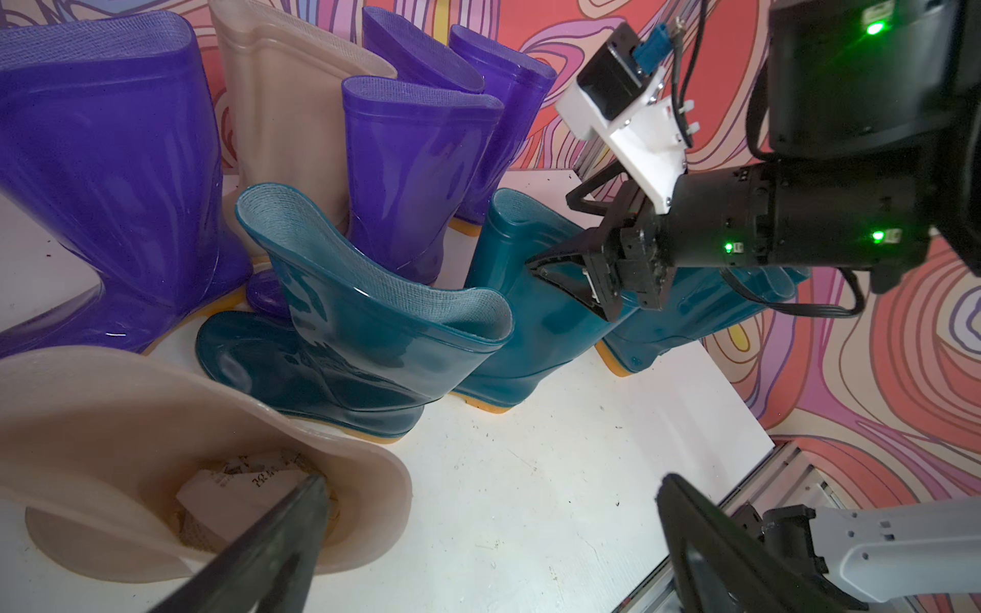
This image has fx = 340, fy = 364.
Query: Ignoring horizontal offset, is the glossy beige rubber boot at (287, 62) down or up from the purple boot at (110, 162) in the frame?
A: down
B: up
Result: B
Query: Judging by the picture, is the gripper right of the purple boot at (110, 162) or left of it?
A: right
B: left
Result: A
Query: Is the end effector's horizontal position to the left of the glossy beige rubber boot at (287, 62)?
A: No
B: Yes
Result: A
Query: Hey, if I nudge the gripper 70 cm forward, are the fingertips going to end up past the glossy beige rubber boot at (287, 62)?
A: Yes
B: No
Result: A
